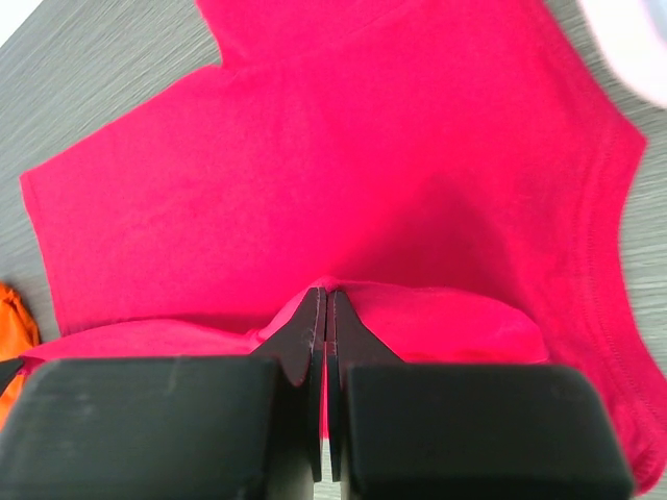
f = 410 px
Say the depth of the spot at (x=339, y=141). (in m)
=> 0.295 m.
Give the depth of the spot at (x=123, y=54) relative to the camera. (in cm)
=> 40.8 cm.
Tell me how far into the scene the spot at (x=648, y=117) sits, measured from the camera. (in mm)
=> 205 mm.
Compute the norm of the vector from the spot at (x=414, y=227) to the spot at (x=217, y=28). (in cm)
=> 23.5 cm.
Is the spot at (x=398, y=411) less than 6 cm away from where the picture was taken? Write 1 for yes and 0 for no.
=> 1
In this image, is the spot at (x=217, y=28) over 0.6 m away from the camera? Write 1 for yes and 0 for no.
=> 0
